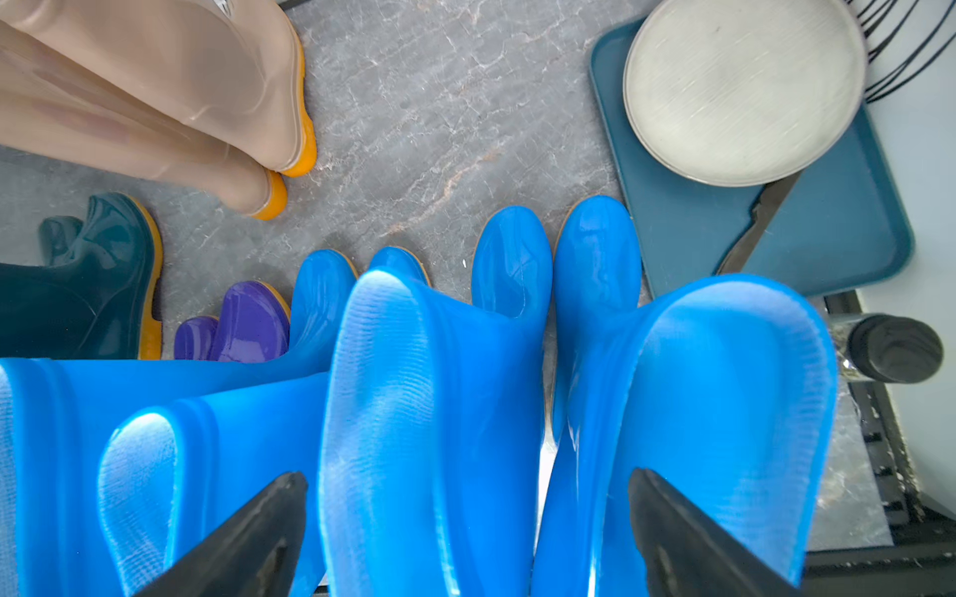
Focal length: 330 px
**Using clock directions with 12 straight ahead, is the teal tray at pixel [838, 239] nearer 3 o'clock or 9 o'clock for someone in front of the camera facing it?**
9 o'clock

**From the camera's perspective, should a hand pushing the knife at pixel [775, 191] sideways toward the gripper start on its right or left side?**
right

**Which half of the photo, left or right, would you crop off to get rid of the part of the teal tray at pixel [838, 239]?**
right

